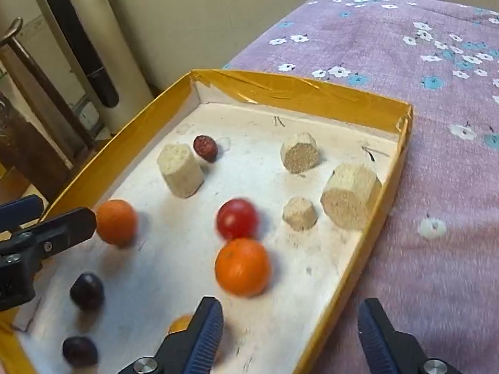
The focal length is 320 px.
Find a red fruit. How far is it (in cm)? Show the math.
Location: (238, 220)
Endpoints: (216, 221), (257, 216)
Size in the image = √((257 − 216)² + (221 − 216)²) = 41 px
True size ≈ 2.7 cm
Distance from the camera = focal length × true size ÷ size in the image = 320 × 2.7 ÷ 41 = 21.1 cm
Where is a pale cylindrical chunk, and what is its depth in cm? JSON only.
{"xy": [351, 191], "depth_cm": 18.8}
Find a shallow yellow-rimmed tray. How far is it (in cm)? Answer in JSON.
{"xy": [276, 333], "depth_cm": 17.9}
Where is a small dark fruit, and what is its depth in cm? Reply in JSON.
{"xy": [78, 350], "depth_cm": 16.7}
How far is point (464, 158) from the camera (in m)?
0.232
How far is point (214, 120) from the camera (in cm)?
30.6
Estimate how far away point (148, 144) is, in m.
0.288
